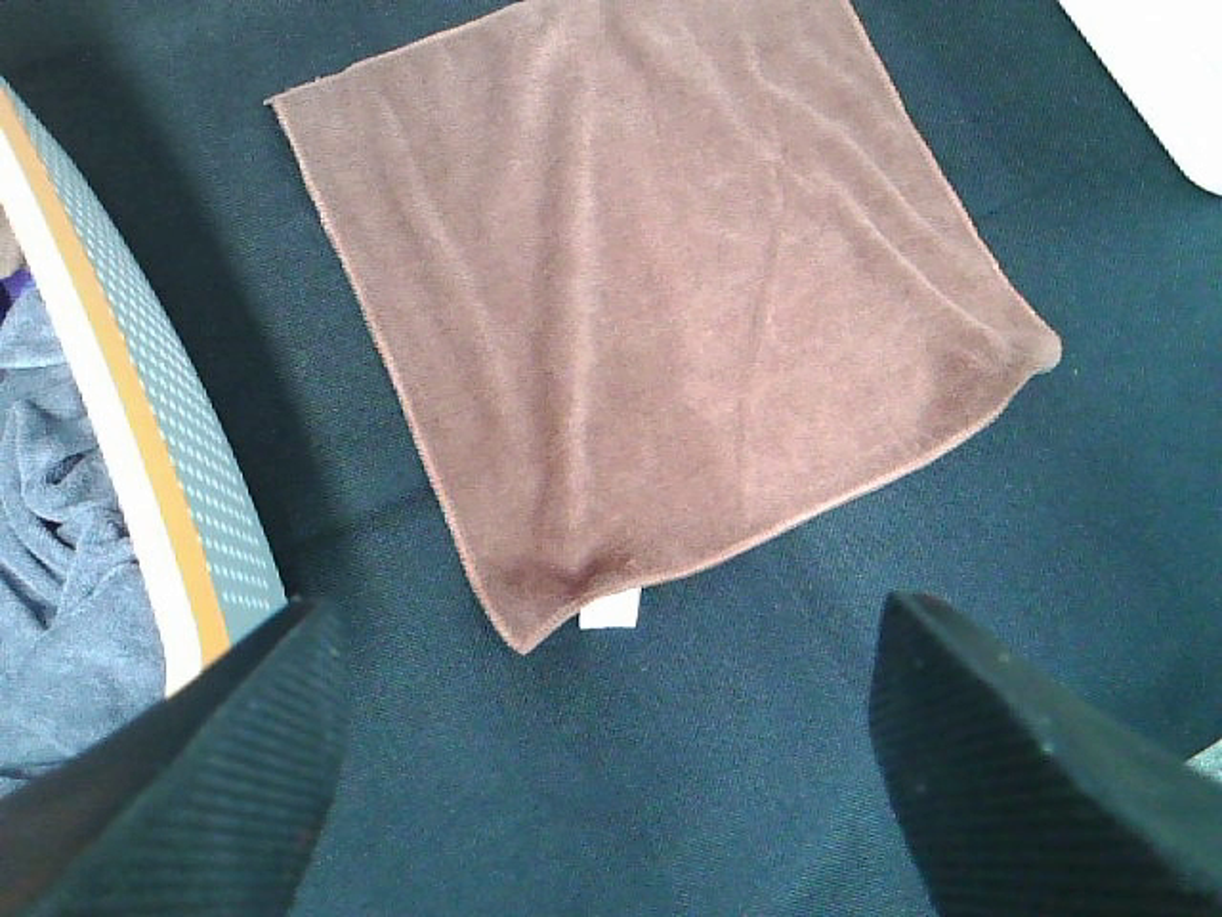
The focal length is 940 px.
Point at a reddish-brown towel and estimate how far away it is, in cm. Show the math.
Pixel: (684, 297)
Edge pixels: (393, 377), (918, 133)
Span in the image = √((918 - 393)² + (377 - 133)²) = 579 px
Actual span ≈ 32.7 cm
Distance = focal length × actual span / span in the image = 940 × 32.7 / 579 = 53.1 cm
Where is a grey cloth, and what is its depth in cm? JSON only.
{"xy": [83, 663], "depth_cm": 36.2}
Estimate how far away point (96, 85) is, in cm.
51.2
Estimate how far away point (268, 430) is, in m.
0.48
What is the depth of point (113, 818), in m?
0.07
